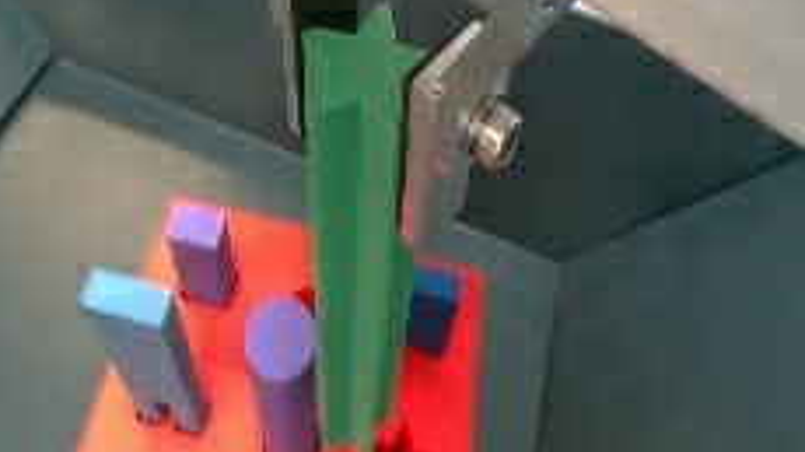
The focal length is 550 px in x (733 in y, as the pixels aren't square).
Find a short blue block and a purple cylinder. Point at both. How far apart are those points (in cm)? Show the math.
Short blue block: at (141, 327), depth ≈ 25.1 cm
Purple cylinder: at (281, 338), depth ≈ 24.7 cm
Gap across the image ≈ 6.5 cm
Depth gap = 25.1 − 24.7 = 0.4 cm
Distance = √(gap across the image² + depth gap²) = √(6.5² + 0.4²) = 6.5 cm
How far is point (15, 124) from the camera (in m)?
0.489
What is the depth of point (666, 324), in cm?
35.4
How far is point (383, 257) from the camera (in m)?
0.151
